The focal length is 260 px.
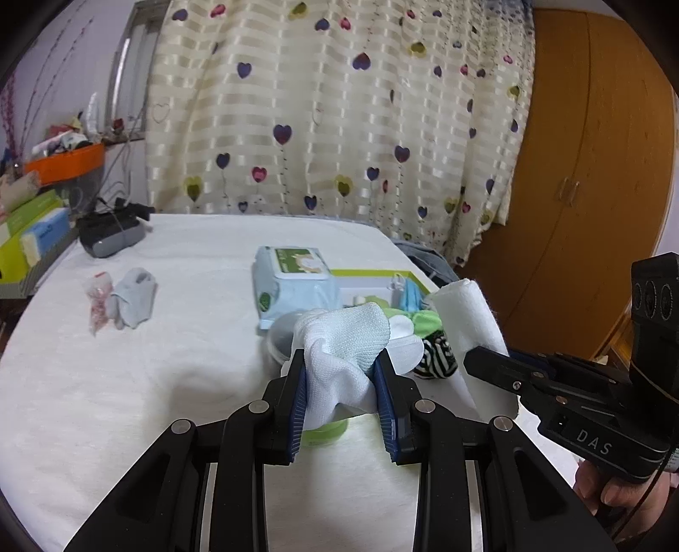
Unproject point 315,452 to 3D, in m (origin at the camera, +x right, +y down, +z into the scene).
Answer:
(-0.021, 0.141, 0.194)

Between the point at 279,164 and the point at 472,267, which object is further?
the point at 472,267

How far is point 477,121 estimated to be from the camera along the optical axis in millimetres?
756

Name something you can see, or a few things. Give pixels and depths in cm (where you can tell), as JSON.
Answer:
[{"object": "small pink packet", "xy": [98, 299]}, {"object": "grey sock", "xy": [134, 298], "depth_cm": 24.0}]

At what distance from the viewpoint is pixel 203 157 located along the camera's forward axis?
573 mm

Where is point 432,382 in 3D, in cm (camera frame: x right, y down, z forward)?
(11.0, 11.1, 28.0)

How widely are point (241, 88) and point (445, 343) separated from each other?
746 mm

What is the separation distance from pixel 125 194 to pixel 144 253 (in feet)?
1.421

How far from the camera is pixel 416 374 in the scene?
285 millimetres

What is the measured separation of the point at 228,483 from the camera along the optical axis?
0.046 meters

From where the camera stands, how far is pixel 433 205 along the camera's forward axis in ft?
3.109

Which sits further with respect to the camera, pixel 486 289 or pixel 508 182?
pixel 486 289

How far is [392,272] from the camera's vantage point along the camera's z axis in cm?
42.1

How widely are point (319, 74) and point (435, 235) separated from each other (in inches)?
30.63

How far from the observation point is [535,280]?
2.613 feet

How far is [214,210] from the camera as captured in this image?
67.4 centimetres

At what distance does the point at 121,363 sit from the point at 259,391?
0.540ft

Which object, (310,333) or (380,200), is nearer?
(310,333)
